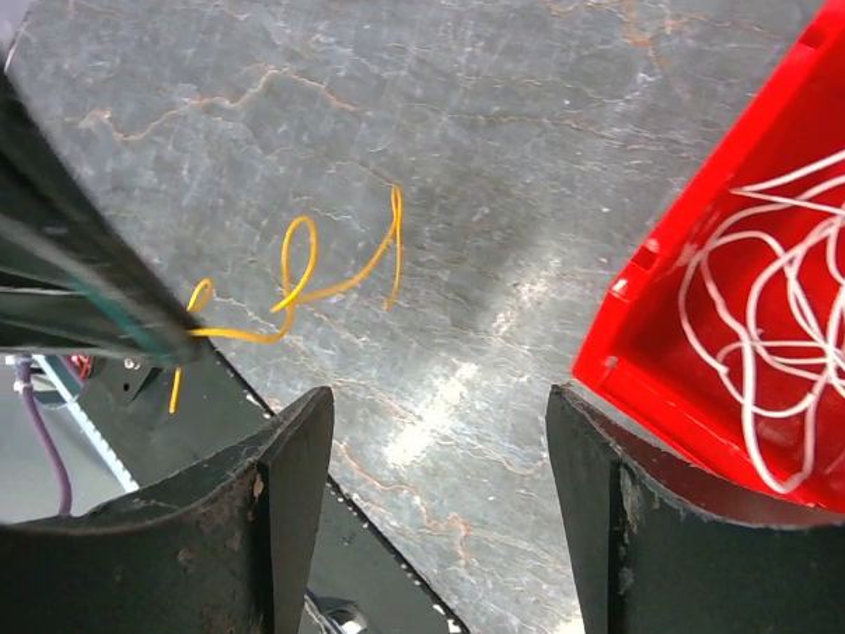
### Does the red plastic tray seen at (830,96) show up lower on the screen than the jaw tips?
No.

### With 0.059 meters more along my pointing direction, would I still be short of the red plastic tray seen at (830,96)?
Yes.

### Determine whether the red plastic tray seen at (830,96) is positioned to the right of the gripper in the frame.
Yes.

